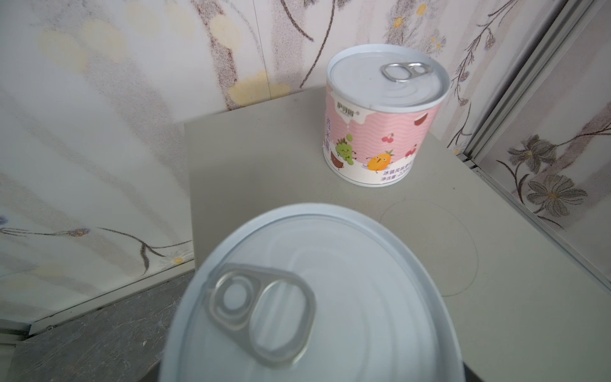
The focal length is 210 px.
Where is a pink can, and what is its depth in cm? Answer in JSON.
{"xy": [381, 132], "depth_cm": 12.5}
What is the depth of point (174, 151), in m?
0.324
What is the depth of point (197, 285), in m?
0.064
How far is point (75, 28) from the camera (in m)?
0.202
